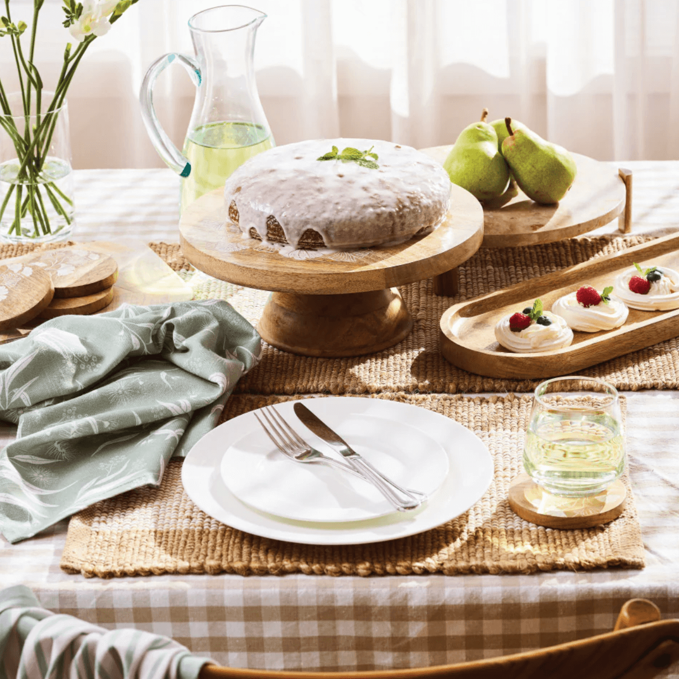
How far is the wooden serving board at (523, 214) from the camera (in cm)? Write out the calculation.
Endpoints: (430, 156), (612, 167)
True size ≈ 20.0 cm
Size in the image = √((612 - 430)² + (167 - 156)²) = 182 px
Focal length ≈ 2370 px
Distance from the camera = focal length · true size / size in the image = 2370 · 20.0 / 182 = 260.4 cm
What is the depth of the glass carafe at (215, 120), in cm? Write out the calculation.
Endpoints: (200, 11), (213, 189)
True size ≈ 19.2 cm
Size in the image = √((213 - 200)² + (189 - 11)²) = 178 px
Distance from the camera = focal length · true size / size in the image = 2370 · 19.2 / 178 = 255.6 cm
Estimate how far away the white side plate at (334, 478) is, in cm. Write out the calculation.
Endpoints: (220, 467), (449, 471)
True size ≈ 20.4 cm
Size in the image = √((449 - 220)² + (471 - 467)²) = 229 px
Distance from the camera = focal length · true size / size in the image = 2370 · 20.4 / 229 = 211.1 cm
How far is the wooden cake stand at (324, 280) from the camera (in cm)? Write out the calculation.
Endpoints: (180, 246), (482, 240)
True size ≈ 30.4 cm
Size in the image = √((482 - 180)² + (246 - 240)²) = 302 px
Distance from the camera = focal length · true size / size in the image = 2370 · 30.4 / 302 = 238.6 cm
